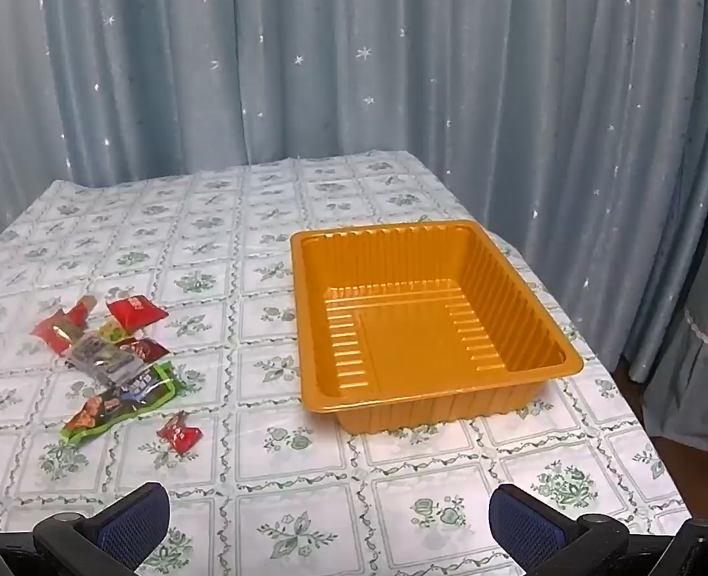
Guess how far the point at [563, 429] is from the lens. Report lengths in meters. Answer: 0.381 metres.
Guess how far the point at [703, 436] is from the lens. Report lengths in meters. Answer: 1.218 metres.
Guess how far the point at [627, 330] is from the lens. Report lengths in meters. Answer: 1.427 metres.
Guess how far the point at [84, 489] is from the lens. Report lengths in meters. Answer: 0.333 metres.
